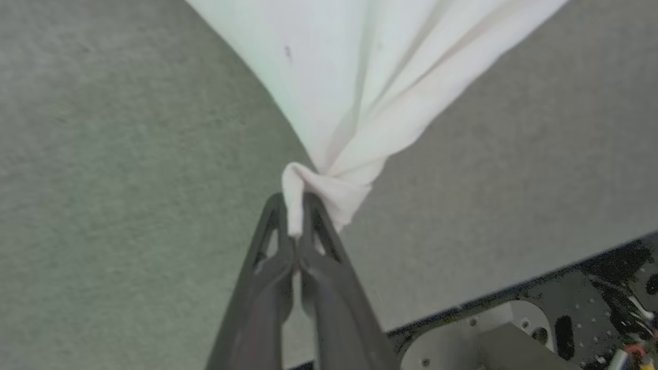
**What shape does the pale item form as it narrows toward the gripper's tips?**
A fan or triangle

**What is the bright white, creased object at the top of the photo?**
It is a piece of white fabric.

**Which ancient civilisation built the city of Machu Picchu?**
The Inca civilisation built Machu Picchu.

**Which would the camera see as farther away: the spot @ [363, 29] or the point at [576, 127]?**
Farther: the point at [576, 127]

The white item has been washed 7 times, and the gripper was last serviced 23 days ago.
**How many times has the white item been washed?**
It has been washed 7 times.

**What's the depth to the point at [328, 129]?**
That's 11.3 centimeters.

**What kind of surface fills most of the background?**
A plain grey surface

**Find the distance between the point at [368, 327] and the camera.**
It's roughly 6.6 centimeters from the lens.

